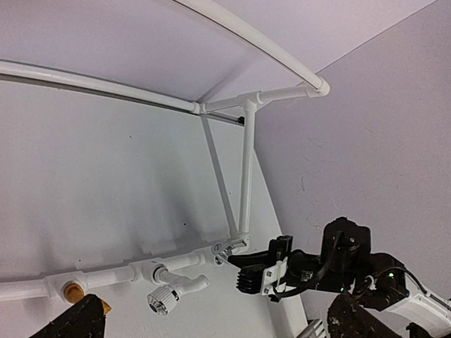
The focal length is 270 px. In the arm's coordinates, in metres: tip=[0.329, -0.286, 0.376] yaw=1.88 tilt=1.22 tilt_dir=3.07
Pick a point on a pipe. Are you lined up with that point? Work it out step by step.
Pipe: pixel (192, 0)
Where the gripper would land, going straight down: (43, 310)
Offset right in the image ≈ -0.026 m (as if seen from straight overhead; perspective puts the point's pixel right of the landing spot)
Offset up in the image ≈ 0.290 m
Image right, in the arm's axes = (cos(yaw), sin(yaw)) = (cos(1.88), sin(1.88)) = (-0.304, 0.953)
Image up, in the arm's axes = (-sin(yaw), cos(yaw)) = (-0.953, -0.304)
Move = offset right · image right + offset up · image up = -0.026 · (-0.304, 0.953) + 0.290 · (-0.953, -0.304) = (-0.268, -0.113) m
New position = tip + move = (0.329, -0.286) + (-0.268, -0.113) = (0.061, -0.399) m
Length of the move = √((-0.268)² + (-0.113)²) = 0.291 m
Lined up (within 0.02 m)? 0.291 ≥ 0.02, so no
